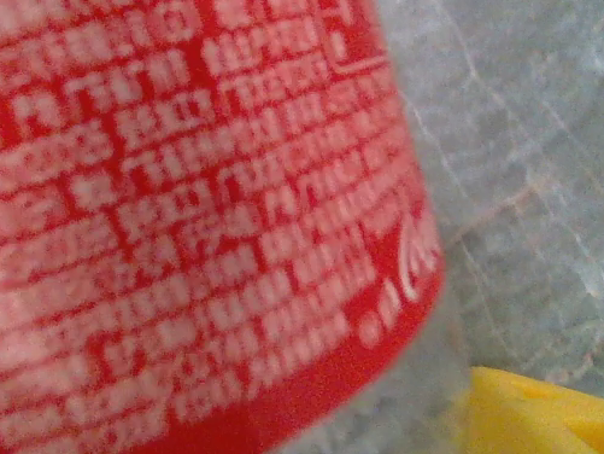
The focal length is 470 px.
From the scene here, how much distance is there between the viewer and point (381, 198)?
72mm

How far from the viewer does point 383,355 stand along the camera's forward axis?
7.1 cm

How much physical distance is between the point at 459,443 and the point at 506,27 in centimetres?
7.7

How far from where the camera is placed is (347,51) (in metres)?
0.068

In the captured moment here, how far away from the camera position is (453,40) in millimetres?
83

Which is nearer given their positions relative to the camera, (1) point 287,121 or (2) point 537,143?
(1) point 287,121

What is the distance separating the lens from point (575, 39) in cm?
8.4

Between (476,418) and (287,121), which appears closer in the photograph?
(287,121)

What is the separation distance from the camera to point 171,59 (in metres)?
0.054

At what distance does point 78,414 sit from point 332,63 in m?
0.055

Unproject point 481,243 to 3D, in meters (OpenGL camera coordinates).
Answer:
(0.035, -0.003, -0.093)

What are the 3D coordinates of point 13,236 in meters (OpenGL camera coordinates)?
(-0.032, -0.001, -0.050)

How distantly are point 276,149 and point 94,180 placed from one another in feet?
0.073

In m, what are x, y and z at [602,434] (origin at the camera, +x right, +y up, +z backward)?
(0.046, -0.031, -0.075)

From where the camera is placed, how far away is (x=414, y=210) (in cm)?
8.1

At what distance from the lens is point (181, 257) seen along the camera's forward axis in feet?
0.182

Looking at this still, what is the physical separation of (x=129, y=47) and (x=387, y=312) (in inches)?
1.98

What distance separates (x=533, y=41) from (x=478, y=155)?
22 millimetres

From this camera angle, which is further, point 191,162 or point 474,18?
point 474,18

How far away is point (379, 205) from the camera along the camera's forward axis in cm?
7.1
